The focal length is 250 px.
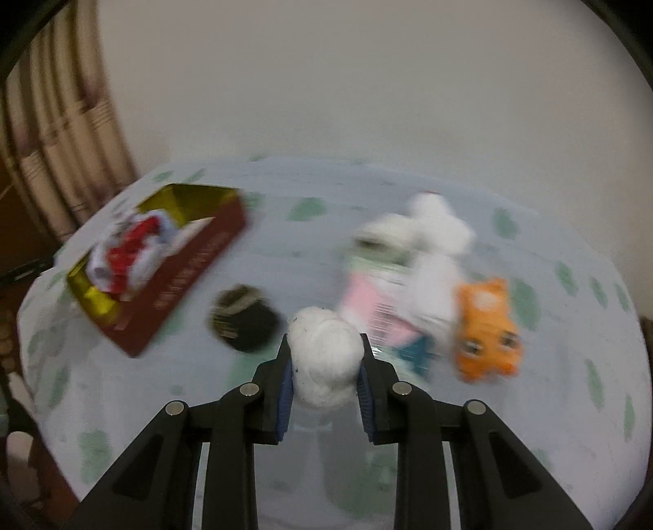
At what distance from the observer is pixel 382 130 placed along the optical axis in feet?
1.17

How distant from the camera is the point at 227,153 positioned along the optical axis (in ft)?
1.63

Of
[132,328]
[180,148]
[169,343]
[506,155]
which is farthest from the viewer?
[180,148]

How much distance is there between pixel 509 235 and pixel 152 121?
856 mm

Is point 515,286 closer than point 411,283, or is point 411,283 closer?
point 411,283

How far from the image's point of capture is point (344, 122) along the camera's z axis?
0.37 meters

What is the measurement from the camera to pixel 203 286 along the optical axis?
250 mm

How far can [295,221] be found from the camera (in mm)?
320

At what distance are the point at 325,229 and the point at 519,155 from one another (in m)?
0.34

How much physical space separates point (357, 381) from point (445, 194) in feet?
1.15

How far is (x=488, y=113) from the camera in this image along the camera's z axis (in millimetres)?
258

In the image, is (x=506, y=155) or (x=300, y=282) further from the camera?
(x=506, y=155)

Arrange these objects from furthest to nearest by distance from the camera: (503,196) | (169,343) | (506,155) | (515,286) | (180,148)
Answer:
1. (180,148)
2. (503,196)
3. (506,155)
4. (515,286)
5. (169,343)

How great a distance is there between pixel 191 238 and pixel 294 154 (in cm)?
30.7

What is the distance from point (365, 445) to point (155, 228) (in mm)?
314

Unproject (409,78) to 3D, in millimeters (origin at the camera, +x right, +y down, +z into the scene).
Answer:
(125, -293, 273)

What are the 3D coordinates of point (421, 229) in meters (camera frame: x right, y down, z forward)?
(0.100, -0.049, 0.247)

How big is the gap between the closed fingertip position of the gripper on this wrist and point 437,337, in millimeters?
94

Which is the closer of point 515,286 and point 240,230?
point 515,286

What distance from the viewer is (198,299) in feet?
0.79

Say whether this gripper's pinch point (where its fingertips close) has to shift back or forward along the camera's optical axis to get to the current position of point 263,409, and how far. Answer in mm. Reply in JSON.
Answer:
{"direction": "back", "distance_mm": 59}

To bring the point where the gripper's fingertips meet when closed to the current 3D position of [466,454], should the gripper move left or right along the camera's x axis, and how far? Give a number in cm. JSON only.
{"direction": "right", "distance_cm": 4.0}

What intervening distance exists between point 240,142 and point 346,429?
53.9cm

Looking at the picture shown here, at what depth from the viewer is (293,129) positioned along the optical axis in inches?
16.12

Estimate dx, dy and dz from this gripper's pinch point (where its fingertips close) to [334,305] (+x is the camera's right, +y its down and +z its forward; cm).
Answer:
(0.7, -1.0, 10.0)

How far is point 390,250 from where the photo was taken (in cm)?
23.2

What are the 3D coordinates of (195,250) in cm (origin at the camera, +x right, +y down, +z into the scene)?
(-13.6, -2.8, 24.1)
